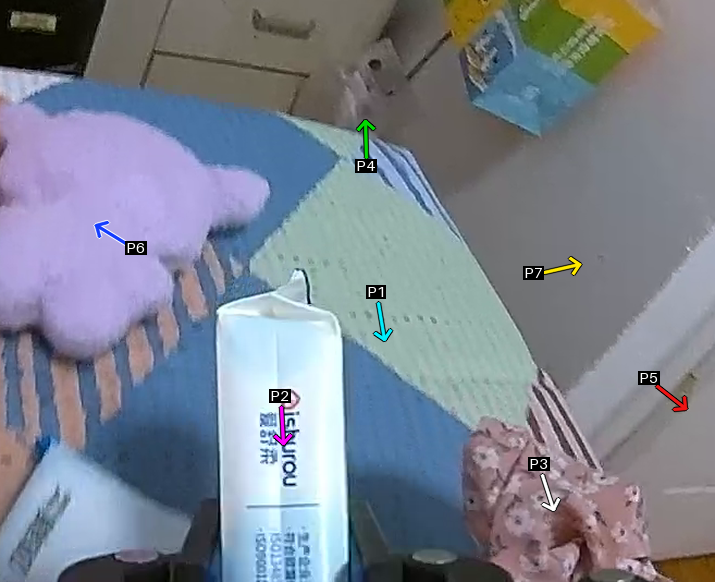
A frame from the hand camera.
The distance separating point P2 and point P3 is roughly 7.7 centimetres.
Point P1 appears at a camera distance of 31.3 centimetres.
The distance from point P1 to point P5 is 72.2 centimetres.
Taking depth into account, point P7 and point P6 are 71.6 centimetres apart.
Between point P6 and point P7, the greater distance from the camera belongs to point P7.
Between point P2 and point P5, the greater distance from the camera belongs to point P5.
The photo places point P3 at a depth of 17.4 centimetres.
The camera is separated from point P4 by 119.0 centimetres.
